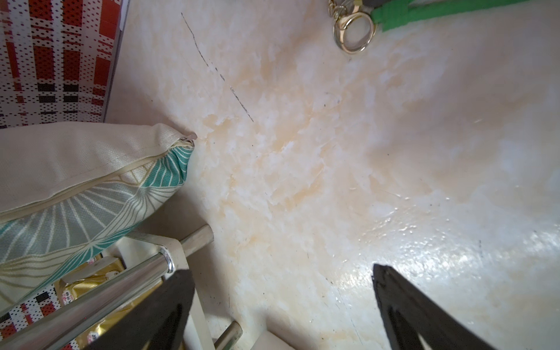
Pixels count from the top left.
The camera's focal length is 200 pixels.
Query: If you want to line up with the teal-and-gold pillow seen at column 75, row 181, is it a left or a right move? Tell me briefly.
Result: Should be left.
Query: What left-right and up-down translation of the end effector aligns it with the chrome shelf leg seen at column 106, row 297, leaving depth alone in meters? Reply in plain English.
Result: 0.180 m to the left and 0.107 m down to line up with the chrome shelf leg seen at column 106, row 297.
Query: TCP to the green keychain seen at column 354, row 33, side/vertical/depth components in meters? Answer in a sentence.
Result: The green keychain seen at column 354, row 33 is 0.049 m to the right, 0.107 m up and 0.099 m forward.
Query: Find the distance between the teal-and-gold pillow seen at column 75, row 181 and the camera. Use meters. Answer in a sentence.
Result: The depth is 0.193 m.
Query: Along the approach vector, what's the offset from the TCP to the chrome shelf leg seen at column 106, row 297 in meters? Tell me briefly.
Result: Approx. 0.062 m.
